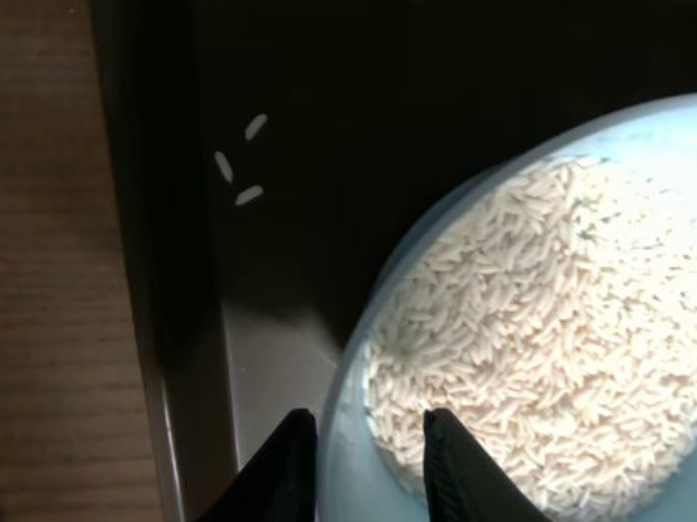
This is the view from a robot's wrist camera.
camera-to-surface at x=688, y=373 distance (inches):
4.6
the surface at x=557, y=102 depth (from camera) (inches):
4.3
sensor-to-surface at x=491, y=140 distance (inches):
4.3
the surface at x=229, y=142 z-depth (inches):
4.2
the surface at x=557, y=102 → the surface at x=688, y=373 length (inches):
3.0
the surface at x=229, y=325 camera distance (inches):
4.7
